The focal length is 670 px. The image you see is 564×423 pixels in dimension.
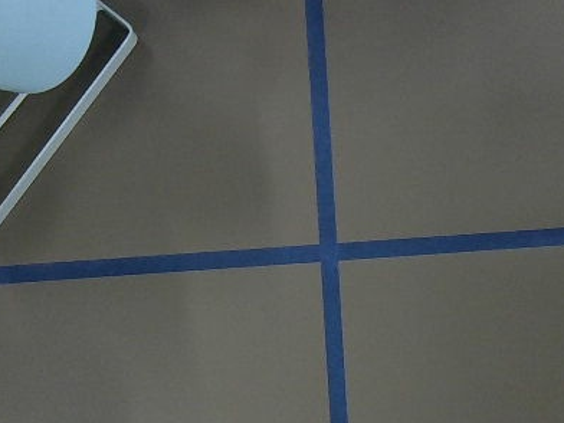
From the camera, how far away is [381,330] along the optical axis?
14.74 inches

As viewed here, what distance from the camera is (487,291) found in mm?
377

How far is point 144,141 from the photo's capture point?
1.242 ft

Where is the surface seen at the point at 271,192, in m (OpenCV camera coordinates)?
(-0.006, -0.011, 0.378)

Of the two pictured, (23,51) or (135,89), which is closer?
(23,51)

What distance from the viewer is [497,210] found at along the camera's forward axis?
379 millimetres

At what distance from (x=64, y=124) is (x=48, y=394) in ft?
0.493

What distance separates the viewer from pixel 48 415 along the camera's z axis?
369 mm

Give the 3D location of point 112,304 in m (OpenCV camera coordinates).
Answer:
(-0.095, 0.052, 0.373)

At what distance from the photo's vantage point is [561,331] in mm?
376

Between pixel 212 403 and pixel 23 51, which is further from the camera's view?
pixel 212 403

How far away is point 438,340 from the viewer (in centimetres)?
37.4

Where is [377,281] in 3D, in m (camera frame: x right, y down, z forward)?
(0.054, 0.039, 0.376)

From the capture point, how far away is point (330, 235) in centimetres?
37.7

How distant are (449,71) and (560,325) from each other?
157mm

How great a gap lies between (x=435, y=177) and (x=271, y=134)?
95 millimetres

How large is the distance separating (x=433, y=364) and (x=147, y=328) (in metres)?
0.163

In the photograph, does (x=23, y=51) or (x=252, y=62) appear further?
(x=252, y=62)

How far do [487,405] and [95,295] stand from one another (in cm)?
23.0

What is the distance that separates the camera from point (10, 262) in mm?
373

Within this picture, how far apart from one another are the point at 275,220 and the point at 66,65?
14.1 centimetres
